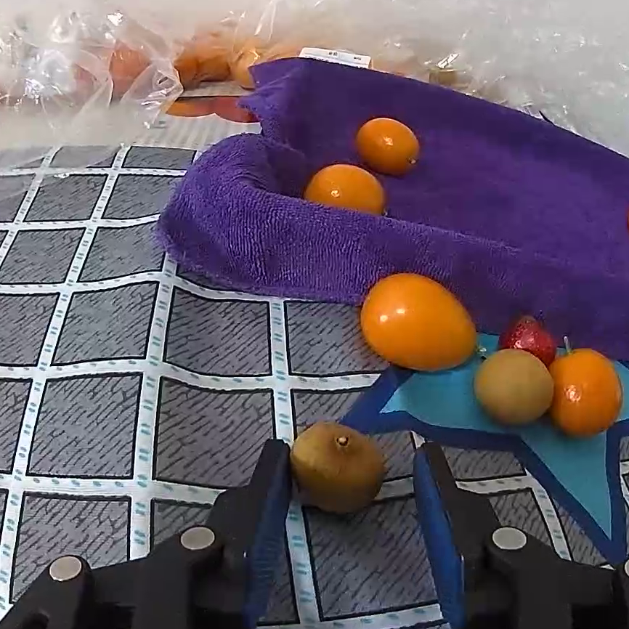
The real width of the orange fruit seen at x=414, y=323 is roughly 41 mm.
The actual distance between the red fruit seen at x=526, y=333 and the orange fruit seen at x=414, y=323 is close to 47 mm.
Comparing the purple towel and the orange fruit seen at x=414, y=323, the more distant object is the purple towel.
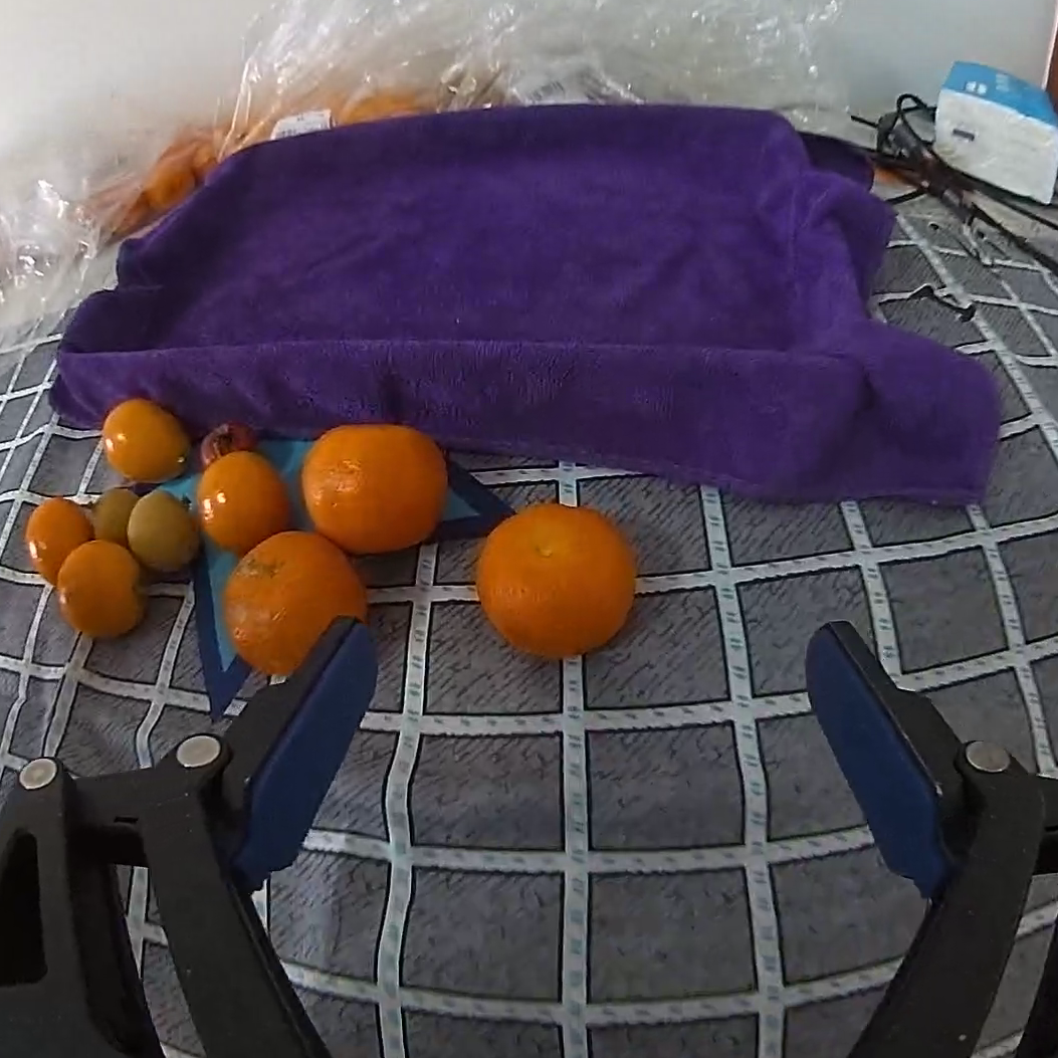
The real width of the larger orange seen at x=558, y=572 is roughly 39 mm.
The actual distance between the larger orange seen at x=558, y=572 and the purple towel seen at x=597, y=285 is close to 137 mm.
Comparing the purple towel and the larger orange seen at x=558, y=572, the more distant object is the purple towel.
